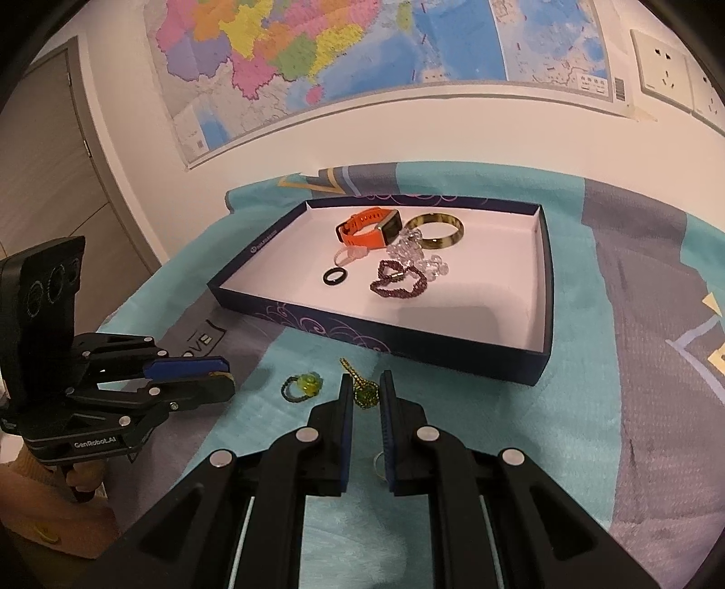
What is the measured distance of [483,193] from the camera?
1.004 ft

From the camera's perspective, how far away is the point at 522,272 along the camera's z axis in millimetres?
205

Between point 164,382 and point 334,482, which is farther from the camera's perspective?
point 164,382

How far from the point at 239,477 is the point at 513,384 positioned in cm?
14.6

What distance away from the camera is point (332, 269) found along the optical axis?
26.3cm

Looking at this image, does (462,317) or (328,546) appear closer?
(328,546)

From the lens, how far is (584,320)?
155 mm

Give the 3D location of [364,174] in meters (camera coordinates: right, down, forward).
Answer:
(0.000, -0.208, 0.379)

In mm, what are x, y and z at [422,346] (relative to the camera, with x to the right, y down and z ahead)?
(34, 19, 158)

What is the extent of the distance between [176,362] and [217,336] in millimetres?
96

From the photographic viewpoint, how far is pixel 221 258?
0.371m

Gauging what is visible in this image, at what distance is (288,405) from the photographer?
0.172m

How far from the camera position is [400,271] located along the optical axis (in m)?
0.232

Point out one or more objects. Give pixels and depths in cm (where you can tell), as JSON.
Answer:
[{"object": "green bead pendant", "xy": [365, 393], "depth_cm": 12.7}, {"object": "silver ring", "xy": [377, 462]}]

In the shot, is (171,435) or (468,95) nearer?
(171,435)

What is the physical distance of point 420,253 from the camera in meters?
0.241

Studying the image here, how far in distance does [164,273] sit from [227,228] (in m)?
0.151

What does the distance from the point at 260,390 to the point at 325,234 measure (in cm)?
21.0
